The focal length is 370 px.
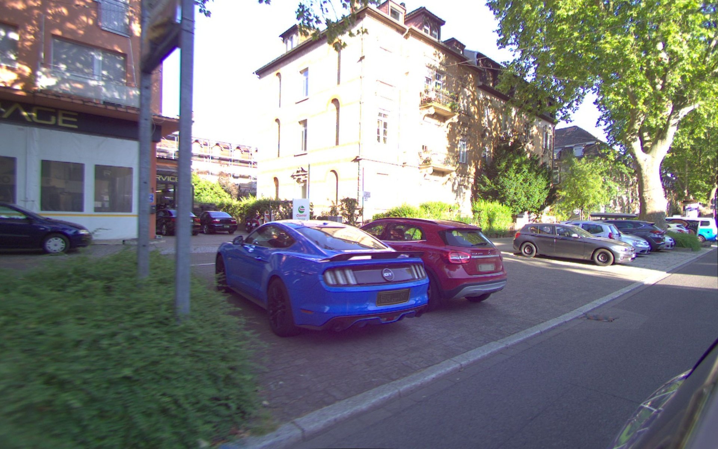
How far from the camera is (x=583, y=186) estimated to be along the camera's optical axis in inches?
1514

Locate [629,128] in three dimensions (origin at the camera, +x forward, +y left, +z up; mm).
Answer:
(23118, -17125, 5467)

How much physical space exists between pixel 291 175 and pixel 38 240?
18034 millimetres

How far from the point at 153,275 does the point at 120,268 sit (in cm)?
63

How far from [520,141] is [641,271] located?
65.3 feet

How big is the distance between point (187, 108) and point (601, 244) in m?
14.9

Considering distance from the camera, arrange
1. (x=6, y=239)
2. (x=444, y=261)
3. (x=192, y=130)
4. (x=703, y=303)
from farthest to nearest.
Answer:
(x=6, y=239)
(x=703, y=303)
(x=444, y=261)
(x=192, y=130)

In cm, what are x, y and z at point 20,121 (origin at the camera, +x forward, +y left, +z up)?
(1203, 1080, 306)

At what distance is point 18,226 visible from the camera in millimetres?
10256

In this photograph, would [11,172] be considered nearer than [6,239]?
No

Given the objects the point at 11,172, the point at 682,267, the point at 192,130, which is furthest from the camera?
the point at 682,267

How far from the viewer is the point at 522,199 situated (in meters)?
26.9

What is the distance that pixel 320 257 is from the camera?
420 cm

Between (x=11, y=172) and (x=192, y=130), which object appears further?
(x=11, y=172)

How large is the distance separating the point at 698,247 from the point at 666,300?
1880 centimetres

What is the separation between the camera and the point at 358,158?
2211 centimetres

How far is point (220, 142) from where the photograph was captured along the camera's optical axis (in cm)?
5217

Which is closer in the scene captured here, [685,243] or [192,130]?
[192,130]

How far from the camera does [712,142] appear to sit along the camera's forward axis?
1658 inches

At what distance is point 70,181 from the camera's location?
12857mm

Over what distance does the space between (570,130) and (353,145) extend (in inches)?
2048

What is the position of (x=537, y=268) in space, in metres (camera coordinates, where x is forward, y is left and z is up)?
(11.57, -5.73, -1.45)

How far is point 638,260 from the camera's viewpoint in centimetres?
1462
